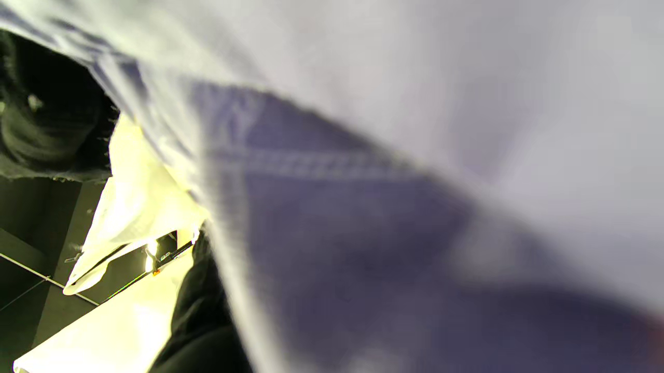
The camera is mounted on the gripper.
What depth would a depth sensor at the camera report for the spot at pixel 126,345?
31.7 inches
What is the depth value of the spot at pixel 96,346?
32.7 inches
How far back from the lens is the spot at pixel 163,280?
35.3 inches
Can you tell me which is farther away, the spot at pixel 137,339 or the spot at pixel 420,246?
The spot at pixel 137,339
